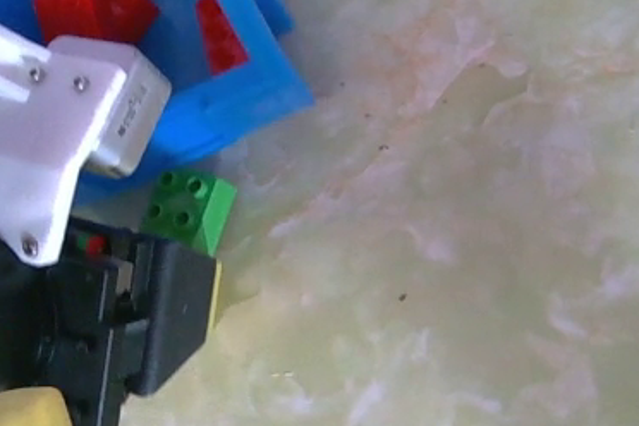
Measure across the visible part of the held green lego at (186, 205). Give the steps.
Actual size ≈ 3.6 cm
Endpoints: (153, 194), (226, 220)
Size in the image = √((226 - 153)² + (220 - 194)²) = 77 px
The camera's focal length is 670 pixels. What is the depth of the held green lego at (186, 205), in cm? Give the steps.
Distance from the camera = focal length × actual size / size in the image = 670 × 3.6 / 77 = 31.3 cm
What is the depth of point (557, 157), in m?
0.301
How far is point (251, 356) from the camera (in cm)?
30.2
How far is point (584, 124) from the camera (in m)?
0.303
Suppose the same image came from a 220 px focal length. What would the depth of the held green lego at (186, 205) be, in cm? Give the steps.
Distance from the camera = focal length × actual size / size in the image = 220 × 3.6 / 77 = 10.3 cm
